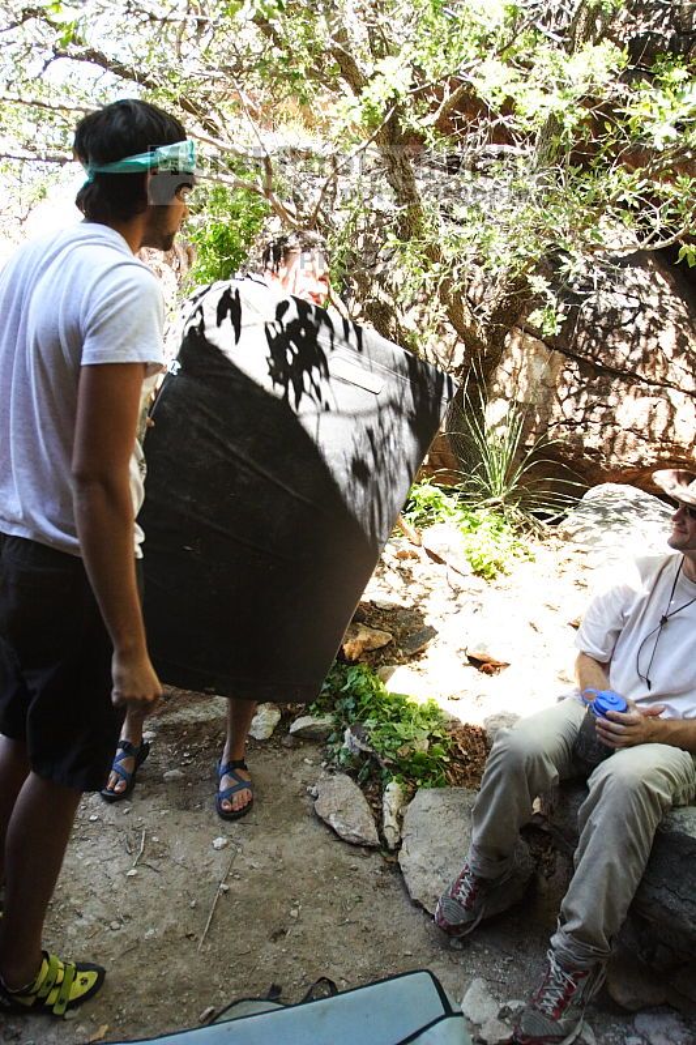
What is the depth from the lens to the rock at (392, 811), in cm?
279.3
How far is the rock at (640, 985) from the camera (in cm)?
218.8
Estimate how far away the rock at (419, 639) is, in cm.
380.9
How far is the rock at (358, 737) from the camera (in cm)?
308.6
